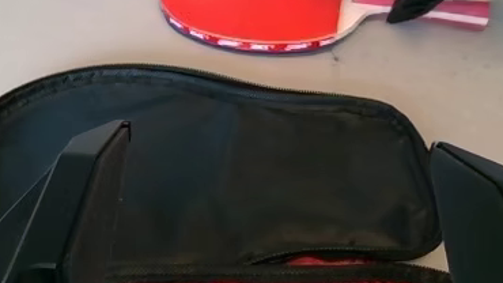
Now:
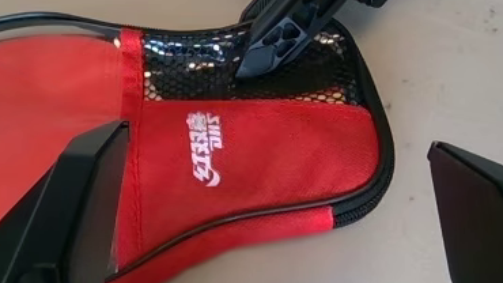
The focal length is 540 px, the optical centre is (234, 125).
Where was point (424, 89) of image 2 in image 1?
hidden
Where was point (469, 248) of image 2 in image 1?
on the gripper
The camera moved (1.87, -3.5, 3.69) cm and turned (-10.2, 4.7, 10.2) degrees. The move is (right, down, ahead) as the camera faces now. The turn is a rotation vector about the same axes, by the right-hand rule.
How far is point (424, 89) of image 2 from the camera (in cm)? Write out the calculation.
Same point in image 1: hidden, so can't triangulate
Estimated depth ≈ 28.5 cm
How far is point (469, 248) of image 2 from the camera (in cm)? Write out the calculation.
Same point in image 1: it moves with the camera, so can't triangulate
Estimated depth ≈ 10.6 cm
